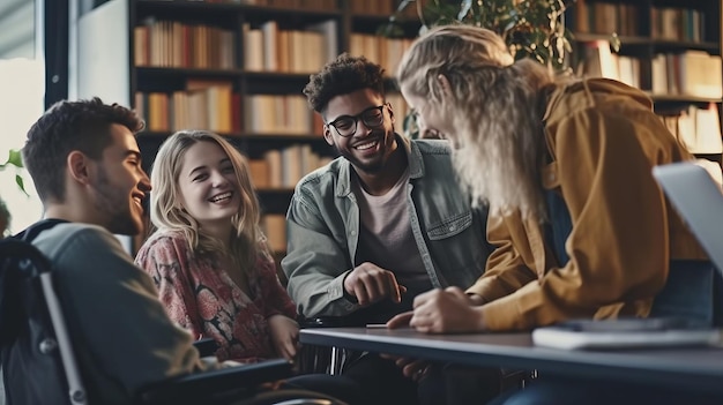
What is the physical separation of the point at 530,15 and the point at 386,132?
1.81 meters

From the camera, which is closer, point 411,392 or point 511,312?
point 511,312

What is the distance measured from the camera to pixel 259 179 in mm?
6594

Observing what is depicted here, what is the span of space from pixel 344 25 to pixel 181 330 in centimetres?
481

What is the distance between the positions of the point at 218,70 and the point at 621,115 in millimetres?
4448

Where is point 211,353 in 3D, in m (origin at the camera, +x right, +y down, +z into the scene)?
(-0.34, 0.34, 2.69)

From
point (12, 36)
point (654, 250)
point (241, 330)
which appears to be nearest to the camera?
point (654, 250)

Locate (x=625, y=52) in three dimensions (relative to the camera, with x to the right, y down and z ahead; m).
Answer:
(1.69, -0.96, 7.58)

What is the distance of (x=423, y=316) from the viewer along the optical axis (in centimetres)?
233

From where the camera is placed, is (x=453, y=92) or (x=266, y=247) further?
(x=266, y=247)

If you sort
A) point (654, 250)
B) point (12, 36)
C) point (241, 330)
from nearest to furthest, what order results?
1. point (654, 250)
2. point (241, 330)
3. point (12, 36)

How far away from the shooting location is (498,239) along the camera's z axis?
283 centimetres

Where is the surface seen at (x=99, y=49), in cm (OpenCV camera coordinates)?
(-139, -82, 627)

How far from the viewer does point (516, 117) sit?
2354 mm

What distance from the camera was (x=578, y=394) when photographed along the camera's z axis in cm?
210

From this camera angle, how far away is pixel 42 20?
6574 millimetres

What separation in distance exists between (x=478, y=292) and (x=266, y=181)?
4.01m

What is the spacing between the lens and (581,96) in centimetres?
228

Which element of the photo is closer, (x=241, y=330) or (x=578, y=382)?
(x=578, y=382)

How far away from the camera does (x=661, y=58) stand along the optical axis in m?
7.53

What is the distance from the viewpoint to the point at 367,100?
3426mm

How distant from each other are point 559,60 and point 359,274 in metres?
2.47

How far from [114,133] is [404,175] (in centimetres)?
125
